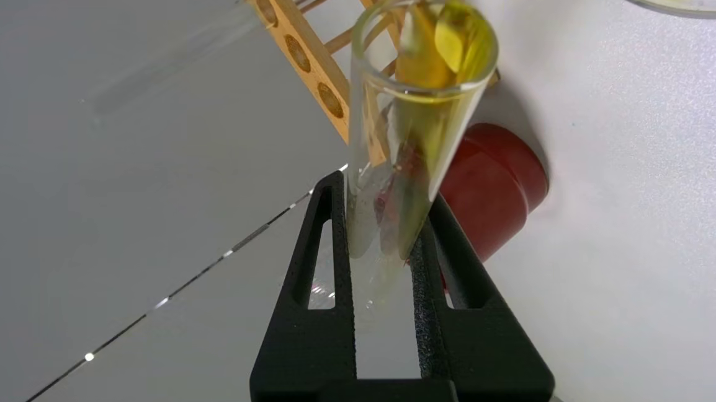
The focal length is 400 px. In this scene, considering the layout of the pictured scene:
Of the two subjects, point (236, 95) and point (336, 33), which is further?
point (236, 95)

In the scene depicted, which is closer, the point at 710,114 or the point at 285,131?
the point at 710,114

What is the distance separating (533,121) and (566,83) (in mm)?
36

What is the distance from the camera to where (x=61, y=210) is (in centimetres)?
35.7

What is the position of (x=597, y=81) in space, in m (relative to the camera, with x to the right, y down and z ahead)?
(0.108, -0.054, 0.184)

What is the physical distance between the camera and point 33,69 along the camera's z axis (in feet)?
1.138

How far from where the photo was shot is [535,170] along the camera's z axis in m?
0.246

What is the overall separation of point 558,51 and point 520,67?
0.026m

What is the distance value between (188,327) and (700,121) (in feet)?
1.360

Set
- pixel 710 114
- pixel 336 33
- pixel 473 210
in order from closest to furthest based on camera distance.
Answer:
1. pixel 710 114
2. pixel 473 210
3. pixel 336 33

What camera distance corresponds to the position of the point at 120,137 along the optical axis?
0.369 m

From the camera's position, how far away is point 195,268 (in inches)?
15.50

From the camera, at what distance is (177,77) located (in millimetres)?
383

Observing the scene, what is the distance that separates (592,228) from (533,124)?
7.5 cm

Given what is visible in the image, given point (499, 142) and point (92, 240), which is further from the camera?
point (92, 240)

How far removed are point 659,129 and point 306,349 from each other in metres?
0.181

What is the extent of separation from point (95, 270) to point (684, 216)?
44.2 centimetres

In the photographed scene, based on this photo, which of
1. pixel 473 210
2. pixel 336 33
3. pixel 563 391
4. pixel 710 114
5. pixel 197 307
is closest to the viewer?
pixel 710 114

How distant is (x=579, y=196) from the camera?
24.1 centimetres

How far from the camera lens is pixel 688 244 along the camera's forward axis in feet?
0.659

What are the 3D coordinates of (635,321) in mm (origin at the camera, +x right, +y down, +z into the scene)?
(186, 81, 274)

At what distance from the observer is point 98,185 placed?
14.39 inches

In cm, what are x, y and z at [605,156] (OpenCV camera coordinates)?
(12.5, -2.3, 20.7)
